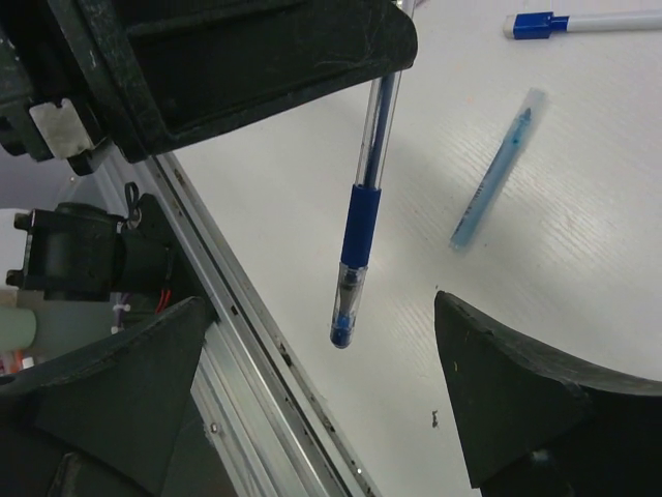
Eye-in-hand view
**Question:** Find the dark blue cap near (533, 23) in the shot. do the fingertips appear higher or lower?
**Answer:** lower

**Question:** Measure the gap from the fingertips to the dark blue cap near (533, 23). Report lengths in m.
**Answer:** 0.249 metres

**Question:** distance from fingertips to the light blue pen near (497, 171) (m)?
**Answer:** 0.186 metres

